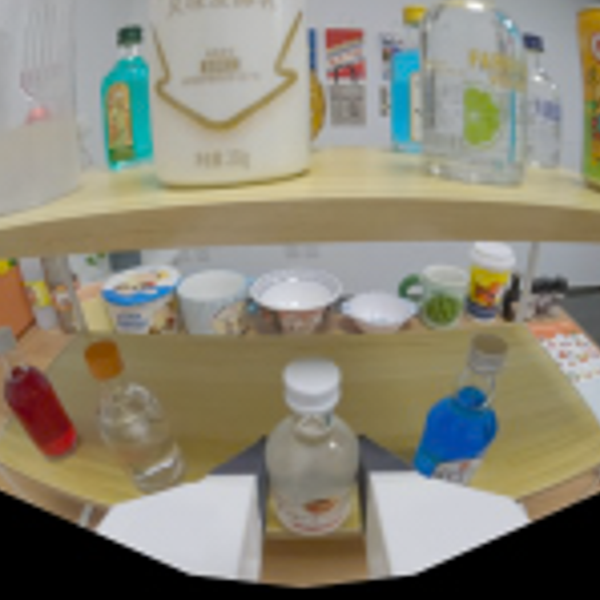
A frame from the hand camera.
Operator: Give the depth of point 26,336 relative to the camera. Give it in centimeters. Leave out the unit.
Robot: 59.1
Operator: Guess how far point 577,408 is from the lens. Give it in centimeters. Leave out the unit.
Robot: 20.4
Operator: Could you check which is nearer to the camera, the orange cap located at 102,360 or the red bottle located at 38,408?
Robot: orange cap
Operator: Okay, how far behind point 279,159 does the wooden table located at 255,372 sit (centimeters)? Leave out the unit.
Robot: 19.1
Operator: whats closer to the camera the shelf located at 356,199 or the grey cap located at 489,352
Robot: shelf
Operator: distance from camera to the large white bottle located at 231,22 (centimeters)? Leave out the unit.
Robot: 6.9
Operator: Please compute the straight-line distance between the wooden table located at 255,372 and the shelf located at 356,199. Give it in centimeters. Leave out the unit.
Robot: 22.7
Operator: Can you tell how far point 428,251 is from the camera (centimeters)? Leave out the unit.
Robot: 199.8
